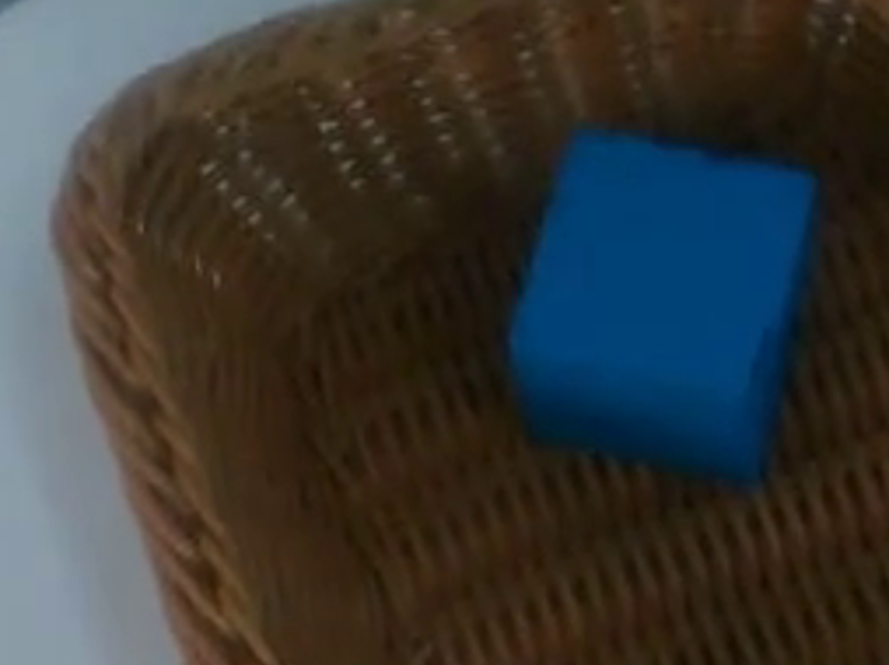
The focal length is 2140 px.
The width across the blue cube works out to 0.05 m.
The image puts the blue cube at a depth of 0.41 m.
